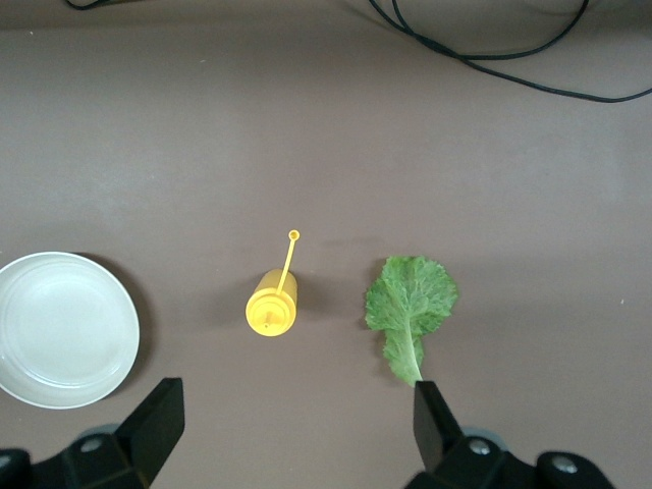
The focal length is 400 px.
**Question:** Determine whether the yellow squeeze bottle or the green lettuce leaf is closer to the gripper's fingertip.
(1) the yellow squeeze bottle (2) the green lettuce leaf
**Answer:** 1

